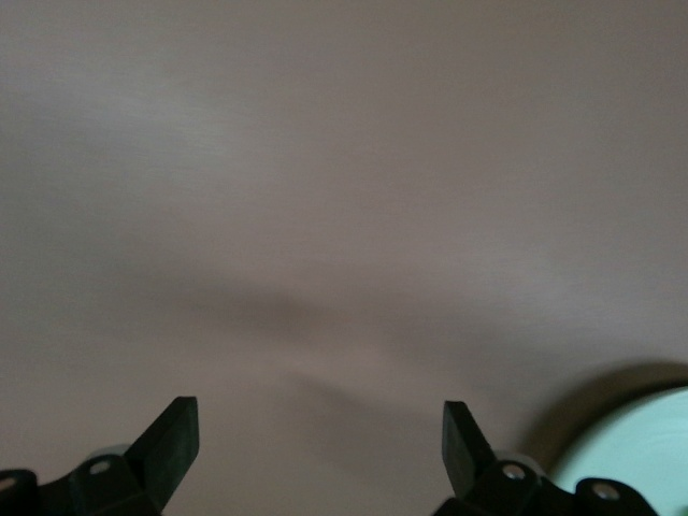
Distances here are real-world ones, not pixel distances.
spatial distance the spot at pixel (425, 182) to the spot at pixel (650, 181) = 0.137 m
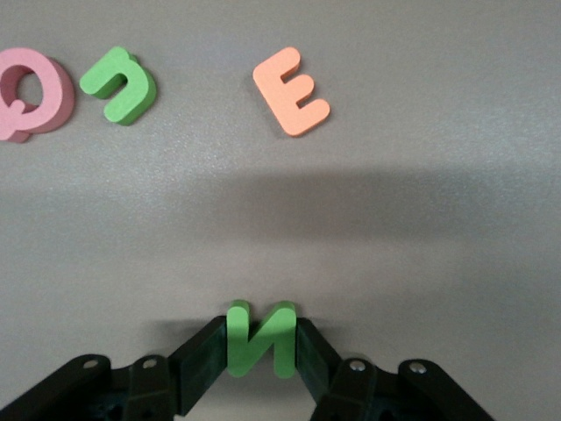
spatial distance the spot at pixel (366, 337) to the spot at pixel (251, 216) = 0.075 m
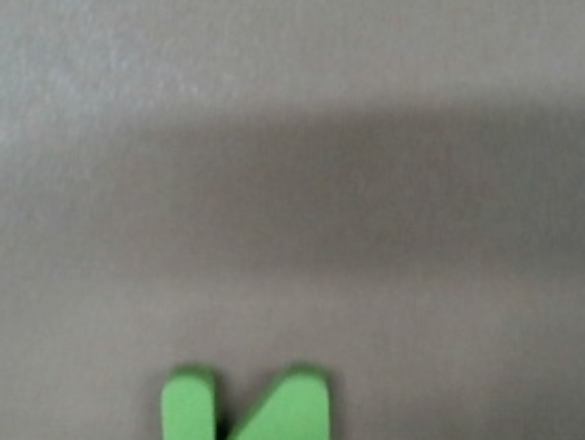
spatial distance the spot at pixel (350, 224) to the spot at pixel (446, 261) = 0.019 m
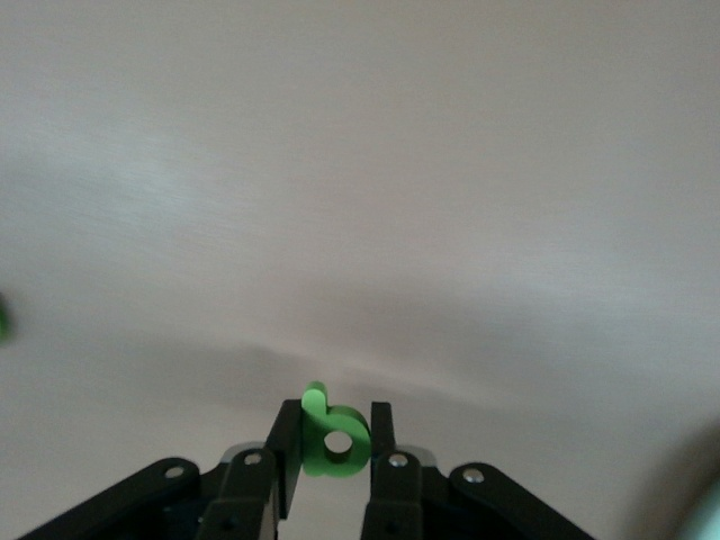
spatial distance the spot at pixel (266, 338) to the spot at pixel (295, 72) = 0.122 m
